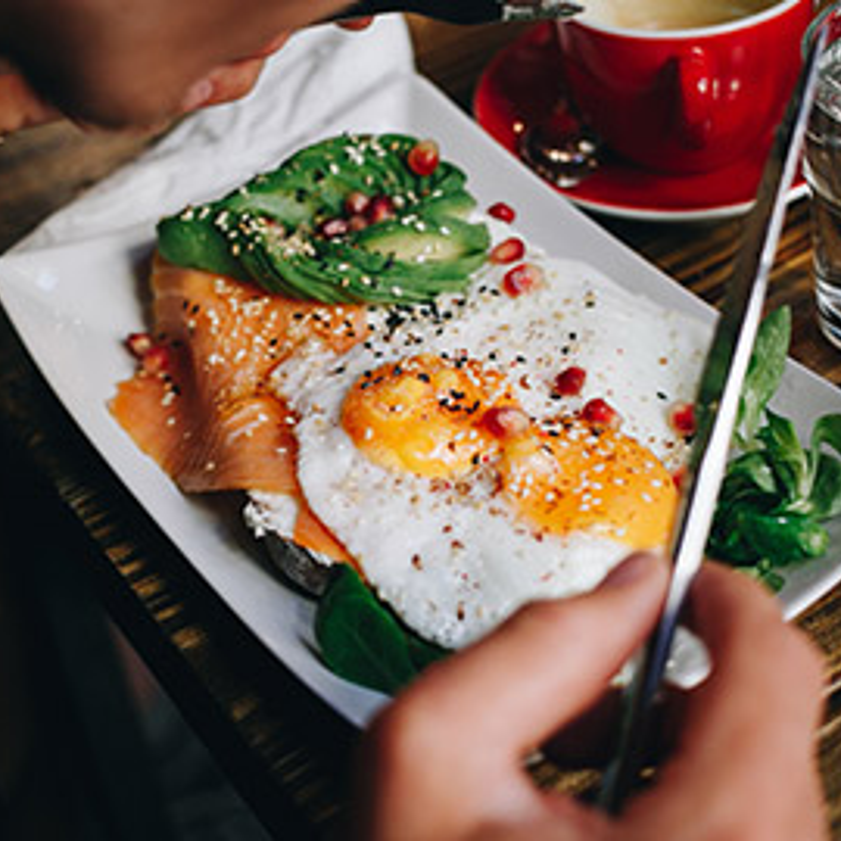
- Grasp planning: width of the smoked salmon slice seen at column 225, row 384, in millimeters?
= 82
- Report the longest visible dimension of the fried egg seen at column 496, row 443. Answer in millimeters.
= 134
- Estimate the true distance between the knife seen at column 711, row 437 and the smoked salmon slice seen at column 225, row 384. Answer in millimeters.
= 196
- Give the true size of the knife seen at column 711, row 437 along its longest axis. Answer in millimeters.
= 191
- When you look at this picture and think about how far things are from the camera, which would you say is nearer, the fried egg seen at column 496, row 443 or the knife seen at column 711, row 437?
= knife
